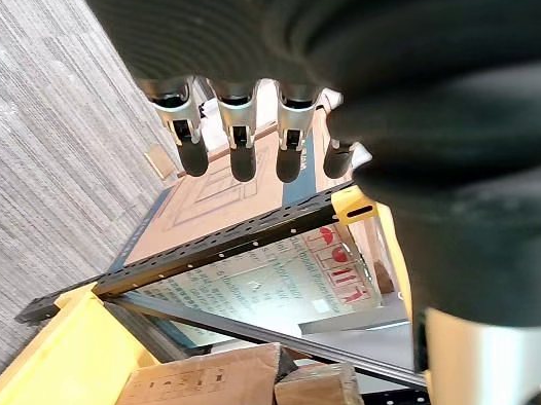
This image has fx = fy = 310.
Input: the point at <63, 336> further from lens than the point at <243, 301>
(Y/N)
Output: N
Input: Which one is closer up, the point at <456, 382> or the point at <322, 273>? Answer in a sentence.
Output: In the depth comparison of the point at <456, 382> and the point at <322, 273>, the closer one is the point at <456, 382>.
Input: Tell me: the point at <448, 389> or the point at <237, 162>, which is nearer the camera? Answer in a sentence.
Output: Looking at the point at <448, 389> and the point at <237, 162>, the camera sits closer to the point at <448, 389>.
